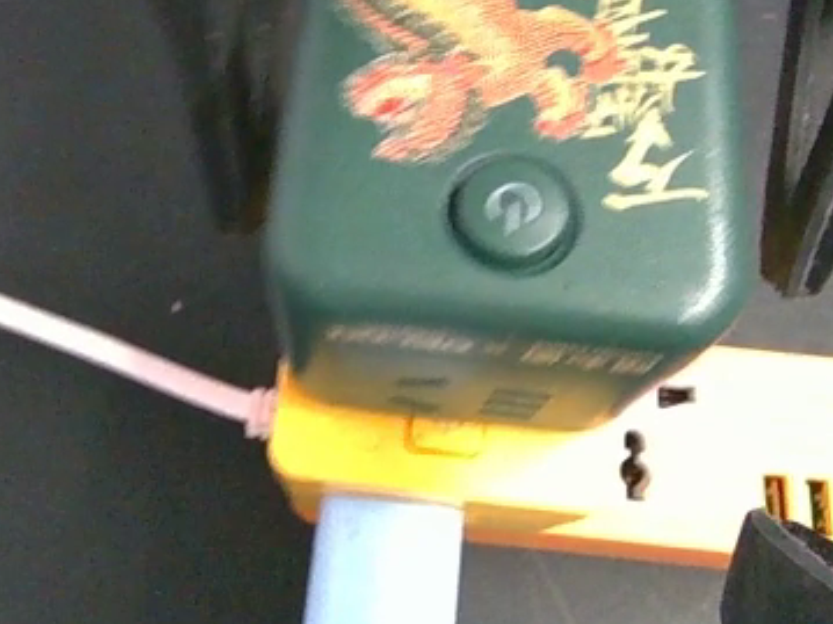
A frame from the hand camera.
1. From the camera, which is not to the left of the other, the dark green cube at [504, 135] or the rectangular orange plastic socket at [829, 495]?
the rectangular orange plastic socket
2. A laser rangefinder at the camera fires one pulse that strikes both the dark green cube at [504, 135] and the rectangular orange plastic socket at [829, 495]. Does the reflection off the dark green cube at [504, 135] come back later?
no
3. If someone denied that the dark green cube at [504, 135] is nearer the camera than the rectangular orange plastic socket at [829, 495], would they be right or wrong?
wrong
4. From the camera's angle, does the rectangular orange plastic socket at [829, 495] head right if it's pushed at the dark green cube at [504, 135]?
no
